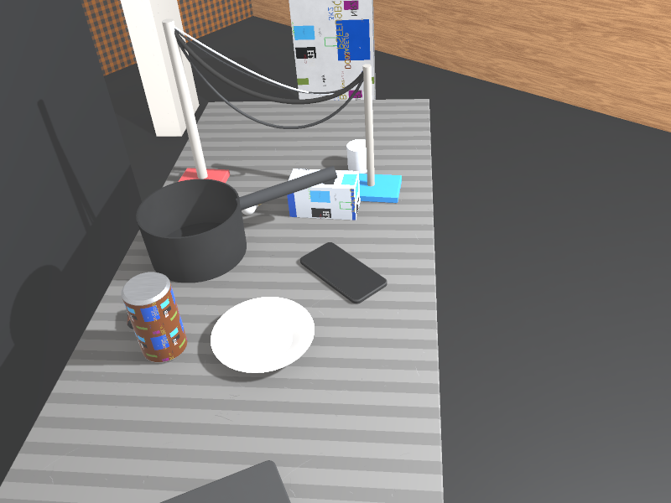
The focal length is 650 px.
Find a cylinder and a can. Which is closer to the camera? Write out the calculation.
Cylinder: at (356, 156), depth ≈ 126.7 cm
Can: at (154, 316), depth ≈ 87.3 cm
Depths: 87.3 < 126.7
Closer to the camera: can
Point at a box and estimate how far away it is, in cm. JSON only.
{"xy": [326, 197], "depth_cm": 114.9}
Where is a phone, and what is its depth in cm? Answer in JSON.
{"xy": [343, 272], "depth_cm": 104.8}
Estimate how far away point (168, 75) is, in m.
2.96
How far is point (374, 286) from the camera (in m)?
1.02
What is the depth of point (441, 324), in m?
2.07
